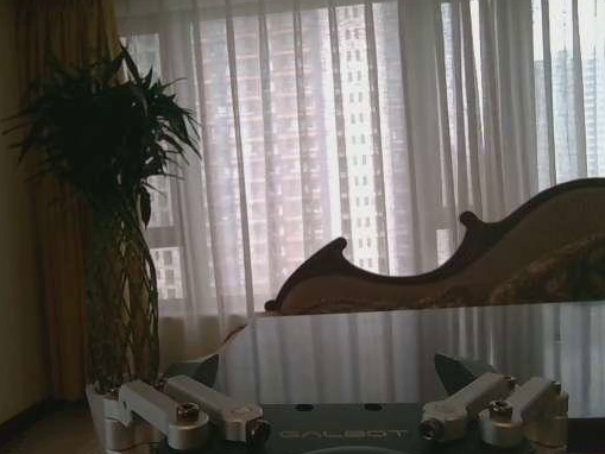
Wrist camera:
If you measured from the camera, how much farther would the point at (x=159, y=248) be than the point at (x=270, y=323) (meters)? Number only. 2.06
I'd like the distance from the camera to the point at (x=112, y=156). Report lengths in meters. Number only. 1.90
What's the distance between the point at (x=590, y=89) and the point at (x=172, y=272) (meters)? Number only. 2.52
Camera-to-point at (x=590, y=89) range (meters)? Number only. 2.54
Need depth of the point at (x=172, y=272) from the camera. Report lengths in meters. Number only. 2.72
